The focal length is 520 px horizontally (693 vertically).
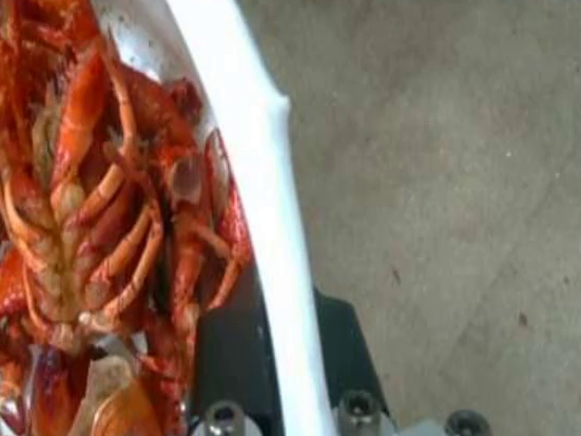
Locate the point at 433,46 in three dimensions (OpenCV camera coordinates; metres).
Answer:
(0.180, -0.163, 0.692)

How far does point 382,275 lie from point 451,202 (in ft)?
0.368

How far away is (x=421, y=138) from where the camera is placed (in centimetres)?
69.8

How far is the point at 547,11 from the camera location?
66.8 centimetres

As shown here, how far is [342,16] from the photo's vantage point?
0.714 metres

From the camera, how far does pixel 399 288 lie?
0.708 meters

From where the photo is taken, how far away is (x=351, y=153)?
2.349 ft

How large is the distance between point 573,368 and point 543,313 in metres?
0.062

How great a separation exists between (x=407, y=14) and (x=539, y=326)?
1.113 ft

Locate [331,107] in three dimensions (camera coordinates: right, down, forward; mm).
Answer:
(54, -112, 720)

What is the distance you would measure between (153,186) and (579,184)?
63.9 cm

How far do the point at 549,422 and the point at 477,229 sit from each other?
202mm

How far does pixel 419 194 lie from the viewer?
70.0 centimetres

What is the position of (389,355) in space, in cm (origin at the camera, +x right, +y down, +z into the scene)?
(13.2, 14.0, 71.3)

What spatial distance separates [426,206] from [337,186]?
116 mm

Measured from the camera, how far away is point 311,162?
729mm

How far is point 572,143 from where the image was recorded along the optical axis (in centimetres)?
66.8

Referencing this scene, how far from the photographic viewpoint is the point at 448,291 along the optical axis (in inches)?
27.42
